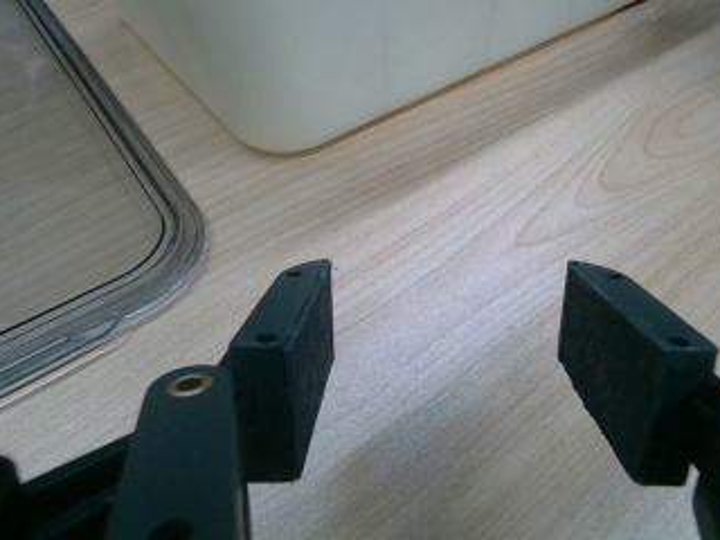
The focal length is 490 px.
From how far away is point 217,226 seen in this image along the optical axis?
0.17 m

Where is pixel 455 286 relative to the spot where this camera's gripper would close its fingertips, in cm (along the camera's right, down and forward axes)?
(1.1, -0.2, 3.8)

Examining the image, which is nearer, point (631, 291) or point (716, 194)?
point (631, 291)

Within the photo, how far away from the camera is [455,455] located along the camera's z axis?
118mm

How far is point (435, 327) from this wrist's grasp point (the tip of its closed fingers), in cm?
3.1

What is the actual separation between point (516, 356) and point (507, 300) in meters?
0.02

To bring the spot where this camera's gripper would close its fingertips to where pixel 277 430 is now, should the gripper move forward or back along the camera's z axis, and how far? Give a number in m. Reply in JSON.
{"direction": "back", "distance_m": 0.038}

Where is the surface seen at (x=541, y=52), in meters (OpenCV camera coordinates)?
(0.090, -0.108, 0.236)

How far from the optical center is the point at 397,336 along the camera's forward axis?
0.461ft

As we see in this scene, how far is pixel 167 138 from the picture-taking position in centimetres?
20.6

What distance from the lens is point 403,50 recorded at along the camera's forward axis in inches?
7.25

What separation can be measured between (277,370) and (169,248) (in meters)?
0.10

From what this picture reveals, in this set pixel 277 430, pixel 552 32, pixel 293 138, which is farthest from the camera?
pixel 552 32

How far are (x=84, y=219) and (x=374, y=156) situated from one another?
0.347ft

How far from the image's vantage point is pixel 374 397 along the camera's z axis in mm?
129

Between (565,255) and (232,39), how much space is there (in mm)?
126

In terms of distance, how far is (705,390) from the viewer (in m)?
0.07

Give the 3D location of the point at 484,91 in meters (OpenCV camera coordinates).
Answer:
(0.057, -0.081, 0.218)

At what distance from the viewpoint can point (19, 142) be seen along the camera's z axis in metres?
0.21

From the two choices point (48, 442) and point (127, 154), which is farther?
point (127, 154)

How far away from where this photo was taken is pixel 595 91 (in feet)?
0.70

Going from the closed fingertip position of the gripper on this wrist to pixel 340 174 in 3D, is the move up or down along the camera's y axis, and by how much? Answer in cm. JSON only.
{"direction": "up", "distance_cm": 4.4}

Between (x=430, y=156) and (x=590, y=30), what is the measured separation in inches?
5.48

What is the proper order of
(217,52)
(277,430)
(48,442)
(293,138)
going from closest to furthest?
(277,430) → (48,442) → (217,52) → (293,138)

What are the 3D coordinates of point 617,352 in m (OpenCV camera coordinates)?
(0.042, 0.013, 0.076)

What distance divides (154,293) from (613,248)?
0.480 ft

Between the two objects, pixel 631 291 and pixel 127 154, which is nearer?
pixel 631 291
